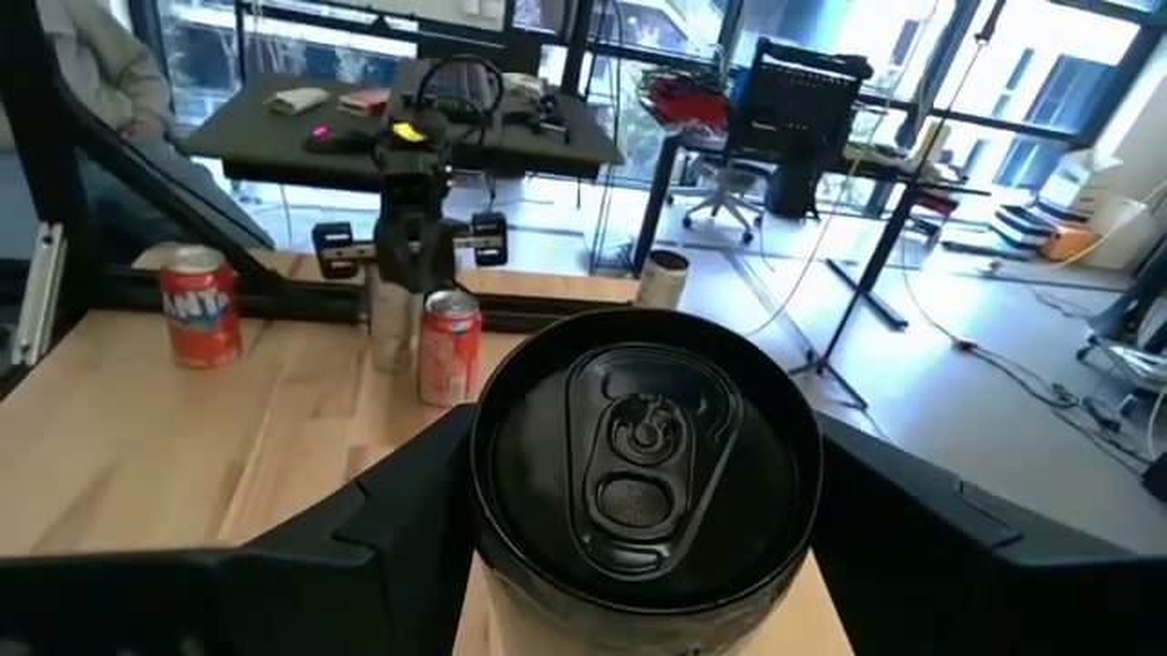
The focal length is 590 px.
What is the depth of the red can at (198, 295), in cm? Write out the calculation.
Actual span ≈ 12.9 cm
Edges: (192, 247), (207, 366)
Span in the image = √((207 - 192)² + (366 - 247)²) = 120 px
Distance from the camera = focal length · actual span / span in the image = 590 · 12.9 / 120 = 63.4 cm
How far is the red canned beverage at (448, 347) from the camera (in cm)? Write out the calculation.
Actual span ≈ 6.1 cm
Edges: (420, 345), (478, 350)
Span in the image = √((478 - 420)² + (350 - 345)²) = 58 px
Distance from the camera = focal length · actual span / span in the image = 590 · 6.1 / 58 = 62.1 cm
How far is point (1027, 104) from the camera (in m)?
4.202
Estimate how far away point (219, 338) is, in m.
0.633
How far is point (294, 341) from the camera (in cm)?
72.0
